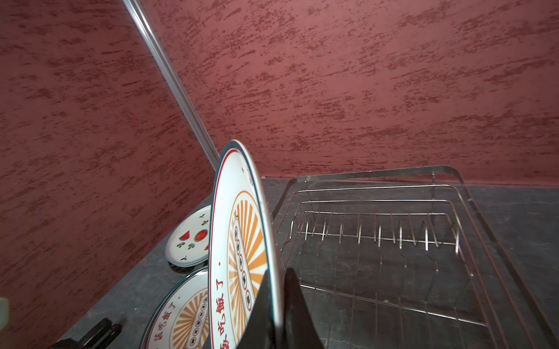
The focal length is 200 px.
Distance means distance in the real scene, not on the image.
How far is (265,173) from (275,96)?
12.16 inches

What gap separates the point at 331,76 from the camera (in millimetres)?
458

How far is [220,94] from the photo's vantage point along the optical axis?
26.46 inches

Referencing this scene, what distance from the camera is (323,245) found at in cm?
42.4

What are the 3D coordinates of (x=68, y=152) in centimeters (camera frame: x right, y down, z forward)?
(-55.6, -4.4, 52.6)

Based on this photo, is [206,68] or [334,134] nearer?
[334,134]

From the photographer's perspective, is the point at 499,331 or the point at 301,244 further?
the point at 301,244

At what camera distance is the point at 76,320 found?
1.762ft

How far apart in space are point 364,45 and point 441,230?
14.34 inches

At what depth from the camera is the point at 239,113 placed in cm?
67.2

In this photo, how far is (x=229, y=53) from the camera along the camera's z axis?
1.845 feet

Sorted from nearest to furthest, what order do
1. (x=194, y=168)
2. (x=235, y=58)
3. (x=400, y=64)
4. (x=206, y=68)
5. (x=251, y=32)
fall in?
(x=400, y=64) < (x=251, y=32) < (x=235, y=58) < (x=206, y=68) < (x=194, y=168)

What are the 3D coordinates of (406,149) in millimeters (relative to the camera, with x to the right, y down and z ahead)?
(310, -45, 466)

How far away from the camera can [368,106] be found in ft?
1.492

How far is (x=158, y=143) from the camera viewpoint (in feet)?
2.321

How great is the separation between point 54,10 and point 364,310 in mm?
945

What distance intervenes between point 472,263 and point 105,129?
0.899 meters
